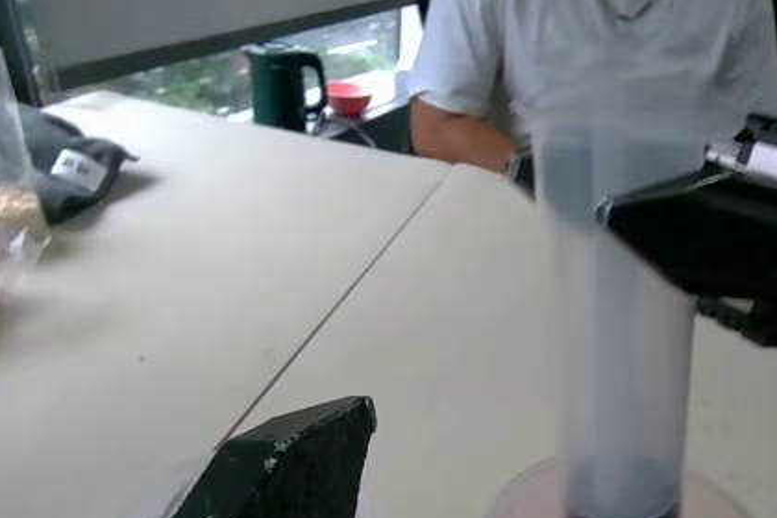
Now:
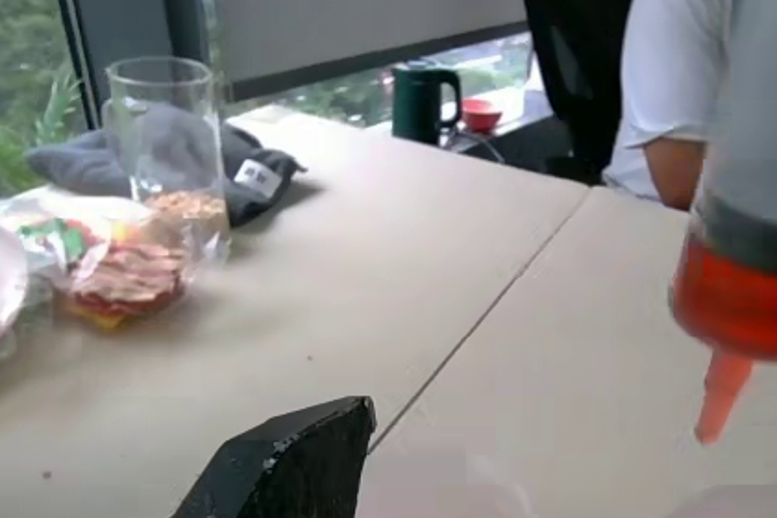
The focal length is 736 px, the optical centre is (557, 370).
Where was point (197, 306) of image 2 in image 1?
[7, 312]
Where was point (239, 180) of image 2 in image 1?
[56, 172]
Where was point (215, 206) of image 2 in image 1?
[26, 201]
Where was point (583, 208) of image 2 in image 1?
[444, 187]
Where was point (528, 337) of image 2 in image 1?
[385, 322]
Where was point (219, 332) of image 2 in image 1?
[34, 338]
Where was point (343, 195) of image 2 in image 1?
[180, 184]
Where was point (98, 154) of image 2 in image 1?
out of view
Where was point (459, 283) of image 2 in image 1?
[311, 271]
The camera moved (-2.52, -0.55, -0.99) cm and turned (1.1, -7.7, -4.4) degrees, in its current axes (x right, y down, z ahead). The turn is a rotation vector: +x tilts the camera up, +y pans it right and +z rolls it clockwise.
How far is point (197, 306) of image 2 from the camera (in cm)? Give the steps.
Match in image 1: (7, 312)
Lens distortion: too large to triangulate
Depth by eye ≈ 47.5 cm
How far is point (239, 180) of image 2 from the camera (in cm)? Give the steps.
Match in image 1: (56, 172)
Lens distortion: too large to triangulate
Depth by eye ≈ 58.1 cm
